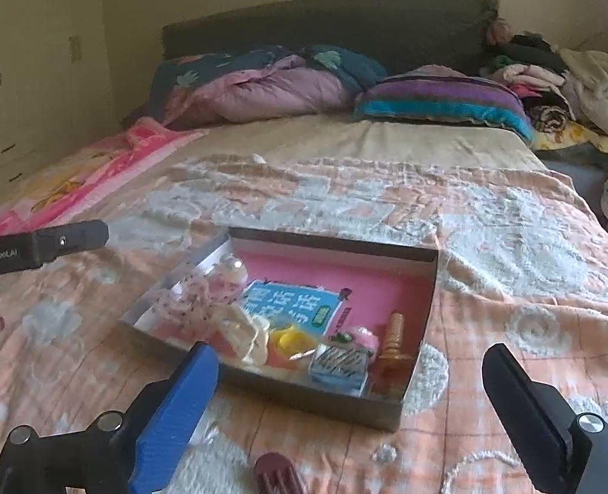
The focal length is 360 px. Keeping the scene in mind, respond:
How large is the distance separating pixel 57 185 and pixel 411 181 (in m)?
1.117

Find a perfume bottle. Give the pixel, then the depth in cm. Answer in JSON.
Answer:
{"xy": [393, 338], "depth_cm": 31.2}

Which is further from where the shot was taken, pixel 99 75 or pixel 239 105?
pixel 99 75

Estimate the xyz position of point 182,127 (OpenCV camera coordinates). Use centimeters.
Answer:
(-53.4, -50.8, 142.7)

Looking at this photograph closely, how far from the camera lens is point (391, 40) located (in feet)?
5.756

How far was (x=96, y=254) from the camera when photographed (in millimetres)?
557

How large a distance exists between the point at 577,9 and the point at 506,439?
2463 mm

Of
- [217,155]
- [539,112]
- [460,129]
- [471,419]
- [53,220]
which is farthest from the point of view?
[539,112]

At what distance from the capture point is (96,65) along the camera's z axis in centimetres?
230.1

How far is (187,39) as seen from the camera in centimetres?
209.2

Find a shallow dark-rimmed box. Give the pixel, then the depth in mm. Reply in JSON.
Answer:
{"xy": [333, 244], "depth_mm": 464}

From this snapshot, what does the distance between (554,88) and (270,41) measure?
1.622 m

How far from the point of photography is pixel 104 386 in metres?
0.317

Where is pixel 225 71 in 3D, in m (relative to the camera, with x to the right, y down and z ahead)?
(-0.336, -0.707, 1.320)

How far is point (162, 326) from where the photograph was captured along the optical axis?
1.289ft

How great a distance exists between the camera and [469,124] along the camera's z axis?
110.6 cm

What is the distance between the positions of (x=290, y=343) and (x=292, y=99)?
3.997 ft

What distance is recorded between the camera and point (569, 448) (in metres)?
0.054

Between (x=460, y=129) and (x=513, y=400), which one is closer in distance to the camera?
(x=513, y=400)
